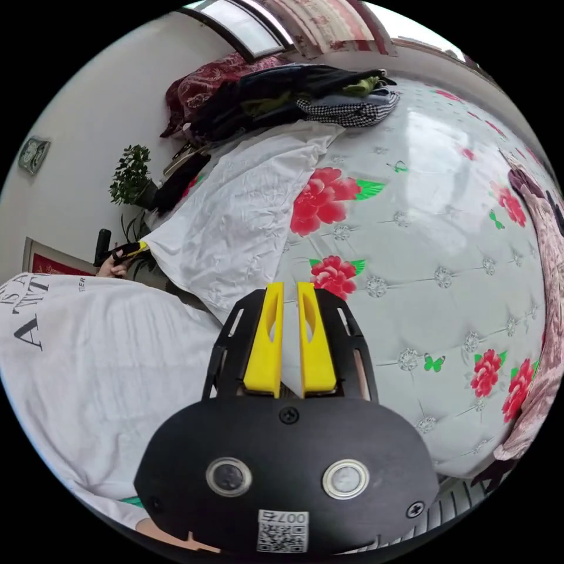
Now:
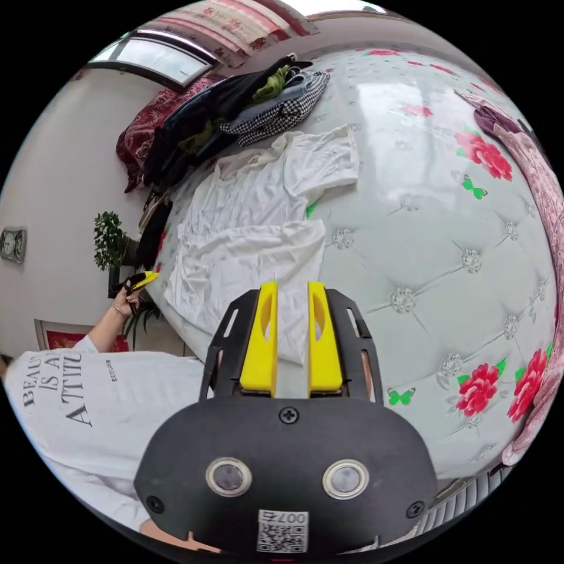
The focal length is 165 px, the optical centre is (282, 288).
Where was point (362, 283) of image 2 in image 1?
[414, 257]
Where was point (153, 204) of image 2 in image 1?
[186, 154]
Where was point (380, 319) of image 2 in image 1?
[425, 288]
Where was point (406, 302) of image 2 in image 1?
[444, 279]
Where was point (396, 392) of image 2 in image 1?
[431, 356]
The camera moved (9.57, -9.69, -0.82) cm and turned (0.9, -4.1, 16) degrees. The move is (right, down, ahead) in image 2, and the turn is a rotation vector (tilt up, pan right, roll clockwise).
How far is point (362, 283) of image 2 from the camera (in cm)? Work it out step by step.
Same point in image 1: (414, 257)
Lens distortion: too large to triangulate
Depth: about 20.3 cm
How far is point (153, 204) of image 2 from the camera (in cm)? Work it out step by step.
Same point in image 1: (186, 154)
Lens distortion: too large to triangulate
Depth: about 85.1 cm
